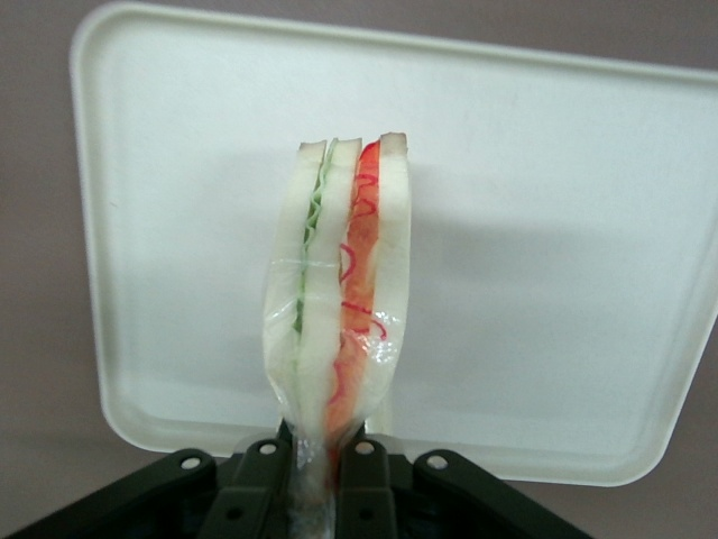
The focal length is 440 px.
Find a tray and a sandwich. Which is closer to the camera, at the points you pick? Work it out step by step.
Tray: at (561, 226), depth ~ 25.8 cm
Sandwich: at (334, 291), depth ~ 13.3 cm
Comparison: 13.3 < 25.8
Closer: sandwich
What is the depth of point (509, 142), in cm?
24.4
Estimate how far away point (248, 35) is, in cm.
22.7
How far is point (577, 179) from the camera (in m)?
0.250
